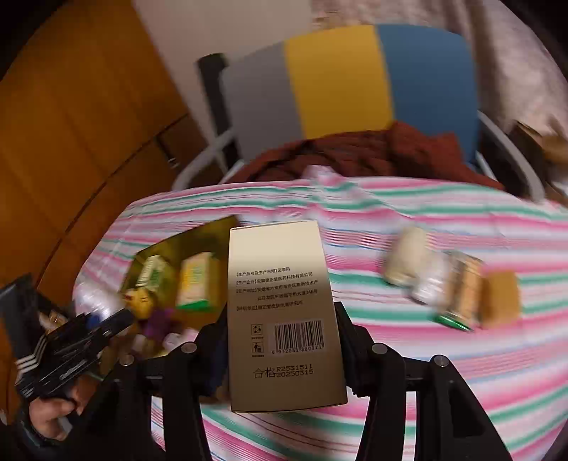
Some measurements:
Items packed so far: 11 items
**What depth does the camera see the tall beige carton at column 284, row 305 at (cm)? Answer in JSON.**
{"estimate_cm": 10.1}

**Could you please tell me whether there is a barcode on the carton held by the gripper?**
Yes, there is.

**Compared to the spot at pixel column 332, row 163, how much farther from the lens is the spot at pixel column 201, row 147 (cm)? Answer in JSON.**
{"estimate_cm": 80.5}

**I'm trying to figure out if the yellow-green packet at column 195, row 284 or the gold box at column 199, row 234 is closer to the camera. Which? Answer in JSON.**
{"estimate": "yellow-green packet"}

**please estimate depth for the spot at column 465, row 294
Use cm. Answer in JSON.**
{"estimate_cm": 18.5}

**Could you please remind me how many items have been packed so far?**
So far, 11 items have been packed.

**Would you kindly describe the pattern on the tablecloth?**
The tablecloth has wavy stripes in pink, green and white.

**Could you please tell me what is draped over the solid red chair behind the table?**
The chair is not solid red; its back is grey, yellow and blue, and a reddish-brown cloth is draped on it.

